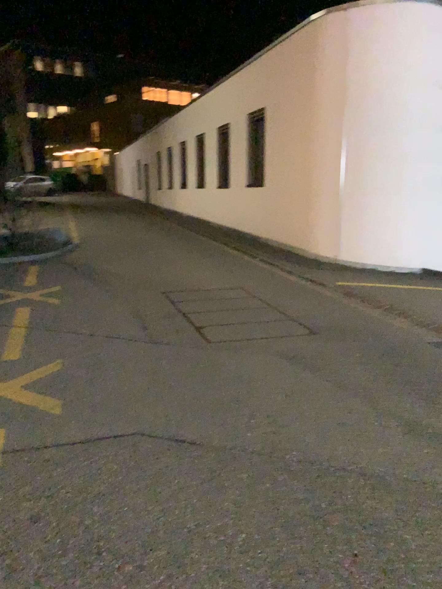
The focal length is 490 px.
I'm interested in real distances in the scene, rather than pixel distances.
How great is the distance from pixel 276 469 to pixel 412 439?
0.93 metres

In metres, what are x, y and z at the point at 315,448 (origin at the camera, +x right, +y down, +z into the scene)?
(0.56, 0.94, 2.85)

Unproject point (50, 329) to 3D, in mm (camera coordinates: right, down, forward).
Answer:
(-1672, 405, 4828)

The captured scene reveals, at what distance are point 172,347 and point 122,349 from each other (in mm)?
456

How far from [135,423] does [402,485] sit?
158 centimetres

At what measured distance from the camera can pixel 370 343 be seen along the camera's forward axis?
15.8 ft

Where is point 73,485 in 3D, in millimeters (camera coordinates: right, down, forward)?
(-732, 988, 2445)

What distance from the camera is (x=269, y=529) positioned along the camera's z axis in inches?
85.7

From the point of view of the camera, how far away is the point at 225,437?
2945mm

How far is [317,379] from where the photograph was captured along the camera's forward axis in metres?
3.85

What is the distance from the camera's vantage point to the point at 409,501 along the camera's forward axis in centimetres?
240

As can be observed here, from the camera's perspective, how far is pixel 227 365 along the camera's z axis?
4.07 metres

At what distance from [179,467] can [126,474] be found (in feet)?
0.92

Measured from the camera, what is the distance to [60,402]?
3297 millimetres

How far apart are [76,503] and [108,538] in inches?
11.9

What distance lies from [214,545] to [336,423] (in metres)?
1.35

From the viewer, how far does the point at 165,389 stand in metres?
3.59

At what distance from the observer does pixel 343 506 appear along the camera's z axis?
235cm
